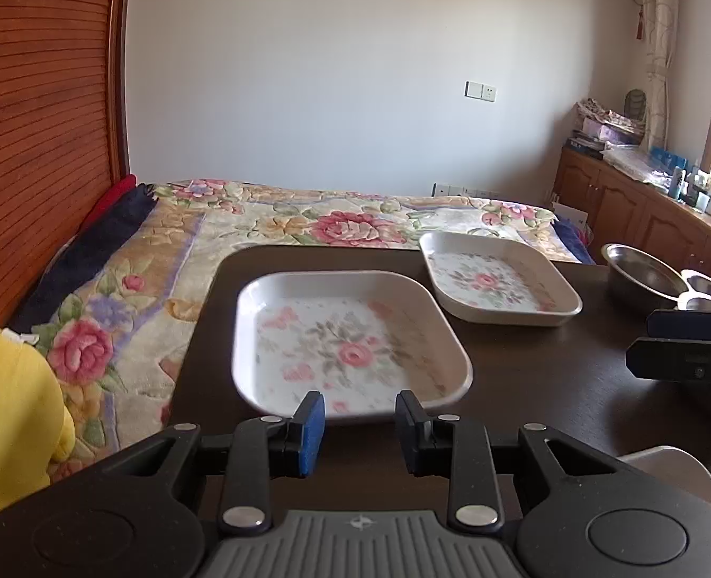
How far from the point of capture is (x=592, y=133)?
1710 millimetres

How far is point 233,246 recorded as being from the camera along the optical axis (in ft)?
2.82

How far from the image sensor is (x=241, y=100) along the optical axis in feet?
5.58

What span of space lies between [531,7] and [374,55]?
90.4cm

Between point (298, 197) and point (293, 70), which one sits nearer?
point (298, 197)

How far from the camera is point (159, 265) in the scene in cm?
72.6

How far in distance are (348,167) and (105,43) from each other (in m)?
1.37

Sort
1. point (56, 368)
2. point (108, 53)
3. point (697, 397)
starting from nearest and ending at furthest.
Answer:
point (697, 397)
point (56, 368)
point (108, 53)

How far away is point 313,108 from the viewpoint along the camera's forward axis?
1.77 m

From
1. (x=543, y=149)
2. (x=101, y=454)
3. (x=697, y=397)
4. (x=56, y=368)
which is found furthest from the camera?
(x=543, y=149)

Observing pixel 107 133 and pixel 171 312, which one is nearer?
pixel 171 312

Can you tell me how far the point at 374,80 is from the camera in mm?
1720

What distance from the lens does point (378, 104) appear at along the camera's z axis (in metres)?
1.79

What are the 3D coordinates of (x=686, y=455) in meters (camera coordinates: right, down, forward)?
(0.208, 0.101, 0.165)

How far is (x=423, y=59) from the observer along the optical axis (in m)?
1.68

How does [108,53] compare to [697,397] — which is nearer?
[697,397]

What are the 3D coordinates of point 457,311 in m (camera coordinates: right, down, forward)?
(0.081, 0.018, 0.306)

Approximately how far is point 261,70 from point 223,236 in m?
1.18

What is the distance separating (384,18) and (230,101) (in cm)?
83.5

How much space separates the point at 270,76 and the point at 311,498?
1892 mm

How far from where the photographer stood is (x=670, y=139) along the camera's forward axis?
4.738ft

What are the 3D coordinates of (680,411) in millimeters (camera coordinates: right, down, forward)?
(262, 95, 227)

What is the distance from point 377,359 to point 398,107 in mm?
1817
